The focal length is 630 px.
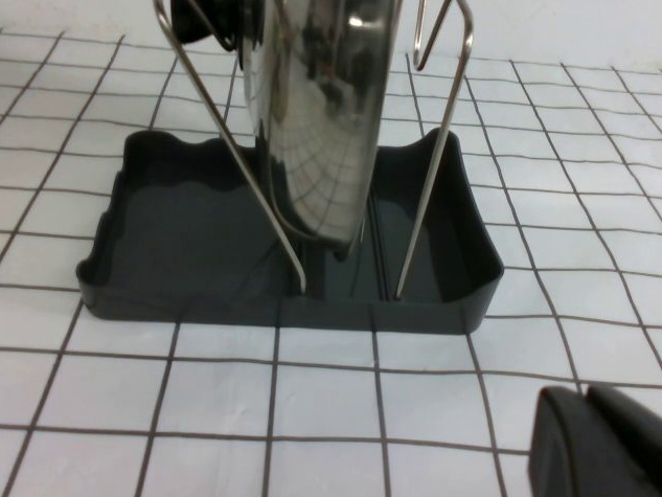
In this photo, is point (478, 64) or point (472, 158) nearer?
point (472, 158)

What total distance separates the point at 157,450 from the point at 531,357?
179 mm

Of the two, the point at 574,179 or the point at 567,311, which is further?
the point at 574,179

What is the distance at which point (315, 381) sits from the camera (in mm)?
282

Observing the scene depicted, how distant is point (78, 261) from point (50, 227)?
0.115 feet

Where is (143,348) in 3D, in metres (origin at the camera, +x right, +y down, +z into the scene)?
(-0.084, 0.045, 0.286)

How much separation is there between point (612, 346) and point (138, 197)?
0.27 metres

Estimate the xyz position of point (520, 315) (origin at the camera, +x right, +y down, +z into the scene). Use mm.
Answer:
(99, 35, 334)

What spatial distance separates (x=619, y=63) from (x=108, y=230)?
461 millimetres

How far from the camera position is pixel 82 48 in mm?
511

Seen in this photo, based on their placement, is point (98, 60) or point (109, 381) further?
point (98, 60)

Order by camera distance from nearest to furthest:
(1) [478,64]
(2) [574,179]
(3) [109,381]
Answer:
(3) [109,381] → (2) [574,179] → (1) [478,64]

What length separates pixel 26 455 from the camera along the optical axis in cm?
24.5

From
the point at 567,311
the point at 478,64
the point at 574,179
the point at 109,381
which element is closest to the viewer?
the point at 109,381

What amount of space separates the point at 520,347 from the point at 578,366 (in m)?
0.03

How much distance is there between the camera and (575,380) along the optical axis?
309 millimetres

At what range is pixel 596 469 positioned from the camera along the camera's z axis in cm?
8.6

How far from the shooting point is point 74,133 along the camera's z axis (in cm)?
42.5

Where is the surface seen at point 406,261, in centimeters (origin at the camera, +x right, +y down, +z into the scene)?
(3.9, 0.7, 33.0)

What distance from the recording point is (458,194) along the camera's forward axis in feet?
1.23

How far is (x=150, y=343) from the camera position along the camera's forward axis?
11.34 inches

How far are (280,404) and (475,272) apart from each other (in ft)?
0.43

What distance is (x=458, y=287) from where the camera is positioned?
0.34 m
